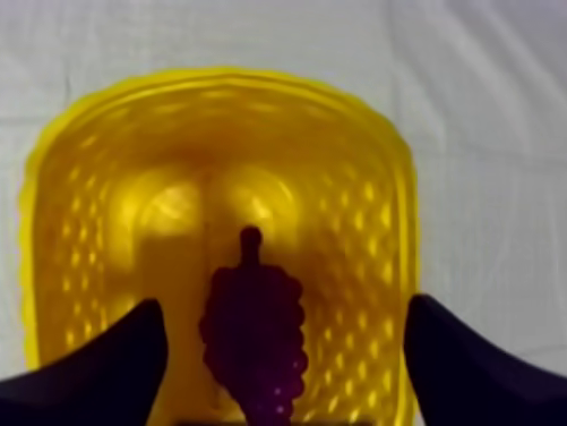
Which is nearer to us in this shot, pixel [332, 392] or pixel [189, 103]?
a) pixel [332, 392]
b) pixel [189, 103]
b) pixel [189, 103]

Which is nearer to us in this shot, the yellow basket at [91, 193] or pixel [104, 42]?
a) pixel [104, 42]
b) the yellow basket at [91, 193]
b) the yellow basket at [91, 193]

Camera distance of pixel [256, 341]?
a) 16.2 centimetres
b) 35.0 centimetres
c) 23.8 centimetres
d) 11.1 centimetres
c) 23.8 centimetres

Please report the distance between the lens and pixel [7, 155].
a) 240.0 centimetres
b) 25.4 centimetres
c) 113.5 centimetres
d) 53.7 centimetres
b) 25.4 centimetres

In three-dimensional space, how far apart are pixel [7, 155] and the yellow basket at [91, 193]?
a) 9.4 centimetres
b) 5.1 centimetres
a) 9.4 centimetres

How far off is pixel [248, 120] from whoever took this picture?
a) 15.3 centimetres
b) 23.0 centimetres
b) 23.0 centimetres

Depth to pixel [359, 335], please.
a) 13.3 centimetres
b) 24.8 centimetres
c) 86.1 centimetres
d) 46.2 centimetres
b) 24.8 centimetres

